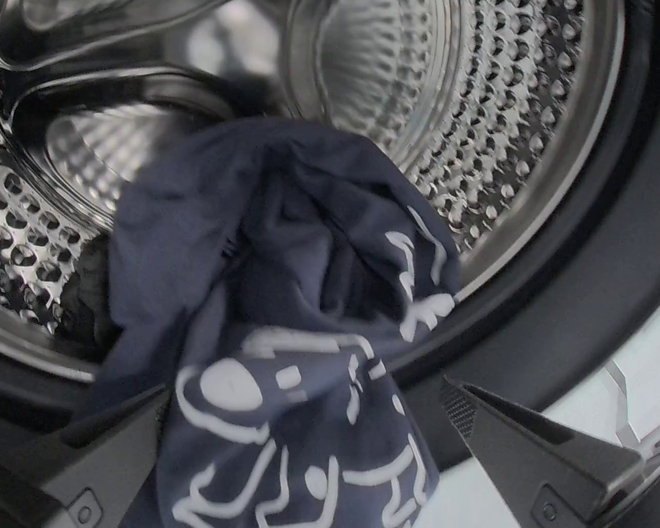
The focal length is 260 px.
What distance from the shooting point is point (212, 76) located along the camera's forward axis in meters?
0.177

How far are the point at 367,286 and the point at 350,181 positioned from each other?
0.047 m

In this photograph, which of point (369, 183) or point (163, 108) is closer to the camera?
point (369, 183)

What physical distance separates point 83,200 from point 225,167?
0.852 feet

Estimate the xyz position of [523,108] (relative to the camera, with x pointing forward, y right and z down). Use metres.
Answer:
(0.200, 0.192, -0.149)

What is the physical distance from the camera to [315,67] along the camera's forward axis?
205 mm

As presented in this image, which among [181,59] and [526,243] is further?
[181,59]

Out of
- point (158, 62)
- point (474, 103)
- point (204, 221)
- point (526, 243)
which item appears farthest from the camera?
point (474, 103)

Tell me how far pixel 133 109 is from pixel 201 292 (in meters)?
0.204

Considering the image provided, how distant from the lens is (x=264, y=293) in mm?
98

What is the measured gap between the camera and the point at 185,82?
0.568ft

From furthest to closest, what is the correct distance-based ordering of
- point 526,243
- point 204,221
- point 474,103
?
point 474,103 > point 526,243 > point 204,221

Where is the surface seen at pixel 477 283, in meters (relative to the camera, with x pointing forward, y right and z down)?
(0.141, 0.084, 0.012)

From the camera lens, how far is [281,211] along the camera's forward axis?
115 millimetres

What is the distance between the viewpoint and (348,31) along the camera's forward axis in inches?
7.69

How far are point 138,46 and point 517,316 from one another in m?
0.318

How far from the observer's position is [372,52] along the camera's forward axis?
22.3 cm

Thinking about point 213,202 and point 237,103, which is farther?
point 237,103

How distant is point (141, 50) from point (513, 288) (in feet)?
1.007

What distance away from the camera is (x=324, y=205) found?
11.4 cm

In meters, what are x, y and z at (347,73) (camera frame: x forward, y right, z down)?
(0.226, 0.020, -0.190)

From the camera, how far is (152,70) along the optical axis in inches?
6.11

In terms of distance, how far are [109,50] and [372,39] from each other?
243 mm
